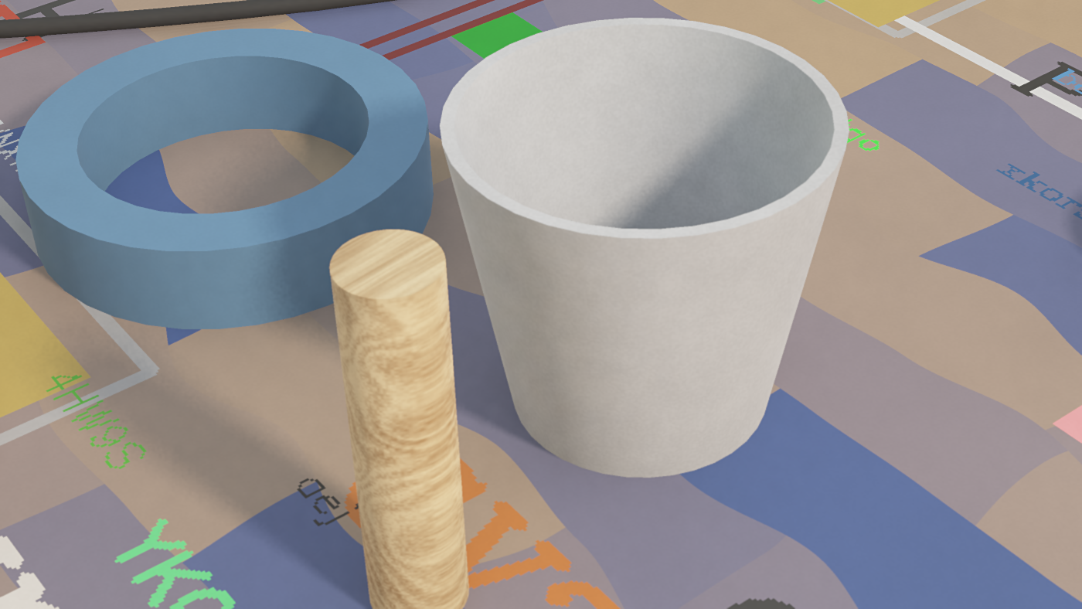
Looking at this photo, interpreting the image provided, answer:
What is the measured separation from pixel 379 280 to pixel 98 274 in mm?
149

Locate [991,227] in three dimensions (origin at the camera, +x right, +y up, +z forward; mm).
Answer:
(118, 20, 470)

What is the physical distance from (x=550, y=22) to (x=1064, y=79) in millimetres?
156

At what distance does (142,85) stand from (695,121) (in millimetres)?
166

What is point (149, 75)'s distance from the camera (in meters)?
0.494

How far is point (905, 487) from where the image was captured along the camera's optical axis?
39.5cm

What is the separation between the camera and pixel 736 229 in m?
0.346

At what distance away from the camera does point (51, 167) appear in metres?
0.459

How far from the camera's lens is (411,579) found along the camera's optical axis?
1.170ft

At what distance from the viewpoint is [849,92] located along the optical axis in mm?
524

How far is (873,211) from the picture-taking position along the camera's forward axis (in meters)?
0.477

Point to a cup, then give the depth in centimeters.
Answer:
(642, 304), 35.7 centimeters

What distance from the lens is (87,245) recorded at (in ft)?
1.436

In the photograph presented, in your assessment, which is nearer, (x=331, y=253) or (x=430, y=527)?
(x=430, y=527)

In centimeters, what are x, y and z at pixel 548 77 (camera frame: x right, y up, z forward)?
(0.2, 5.1, 40.7)

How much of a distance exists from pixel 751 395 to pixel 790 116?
0.062 metres

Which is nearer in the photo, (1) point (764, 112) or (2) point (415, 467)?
(2) point (415, 467)

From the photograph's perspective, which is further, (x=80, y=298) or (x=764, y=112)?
(x=80, y=298)
